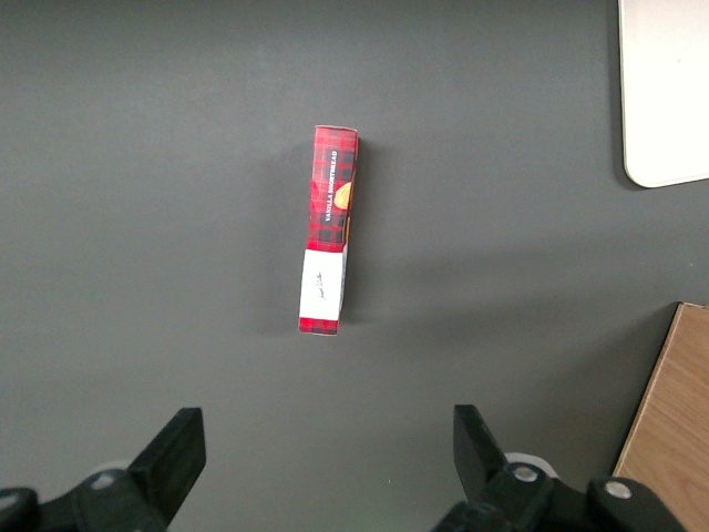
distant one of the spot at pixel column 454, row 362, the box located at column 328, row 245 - The spot at pixel column 454, row 362.
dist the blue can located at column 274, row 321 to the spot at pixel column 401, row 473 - Not in frame.
